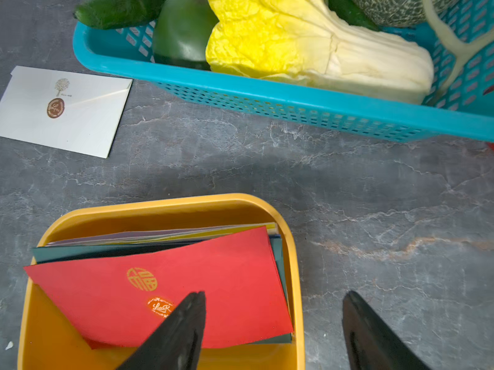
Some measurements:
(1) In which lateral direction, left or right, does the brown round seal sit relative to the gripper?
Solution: Going by the photo, left.
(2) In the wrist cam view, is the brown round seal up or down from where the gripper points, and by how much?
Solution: 0.045 metres up relative to the gripper axis.
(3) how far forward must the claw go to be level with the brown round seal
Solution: 0.253 metres ahead.
